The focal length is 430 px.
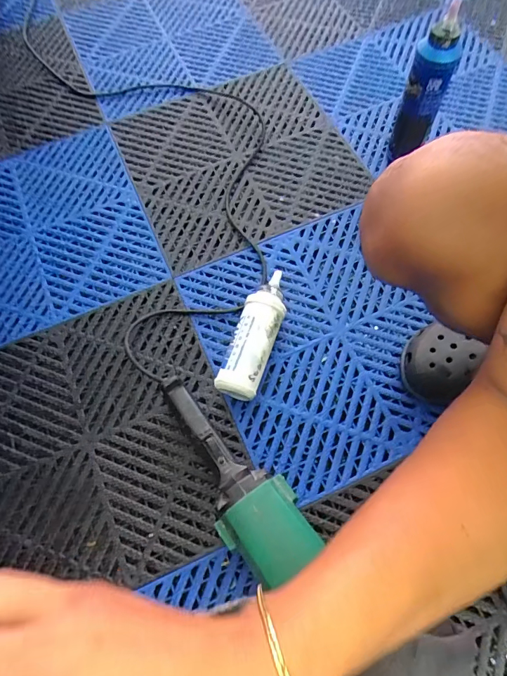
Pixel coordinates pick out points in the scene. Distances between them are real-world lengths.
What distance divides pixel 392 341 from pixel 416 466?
1.261 feet

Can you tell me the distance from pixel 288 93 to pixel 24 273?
2.021 feet

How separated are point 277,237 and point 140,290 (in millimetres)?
243

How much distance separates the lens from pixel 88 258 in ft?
2.38

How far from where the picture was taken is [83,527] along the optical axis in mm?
561

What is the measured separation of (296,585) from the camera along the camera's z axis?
0.22 meters

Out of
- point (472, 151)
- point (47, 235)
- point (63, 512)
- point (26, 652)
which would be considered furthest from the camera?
point (47, 235)

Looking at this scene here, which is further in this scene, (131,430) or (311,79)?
(311,79)

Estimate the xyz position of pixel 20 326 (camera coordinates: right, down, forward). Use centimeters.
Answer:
(-36.9, -1.8, 67.8)

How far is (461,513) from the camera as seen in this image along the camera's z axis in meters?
0.24

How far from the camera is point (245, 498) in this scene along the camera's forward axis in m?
0.50

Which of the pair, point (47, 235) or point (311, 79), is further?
point (311, 79)

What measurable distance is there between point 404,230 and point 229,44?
2.989 feet

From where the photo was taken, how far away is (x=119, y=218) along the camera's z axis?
0.76 metres

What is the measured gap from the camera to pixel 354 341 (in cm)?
64.4

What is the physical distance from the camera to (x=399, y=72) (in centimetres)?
88.1

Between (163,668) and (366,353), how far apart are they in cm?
53.0

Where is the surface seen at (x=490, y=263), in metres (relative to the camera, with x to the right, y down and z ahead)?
(0.154, -0.048, 0.277)

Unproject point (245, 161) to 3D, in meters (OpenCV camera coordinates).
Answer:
(-0.015, -0.329, 0.799)

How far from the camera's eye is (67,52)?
94.1 centimetres

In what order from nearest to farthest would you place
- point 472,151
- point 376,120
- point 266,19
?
1. point 472,151
2. point 376,120
3. point 266,19

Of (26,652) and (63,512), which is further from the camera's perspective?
(63,512)

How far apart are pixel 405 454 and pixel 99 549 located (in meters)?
0.42
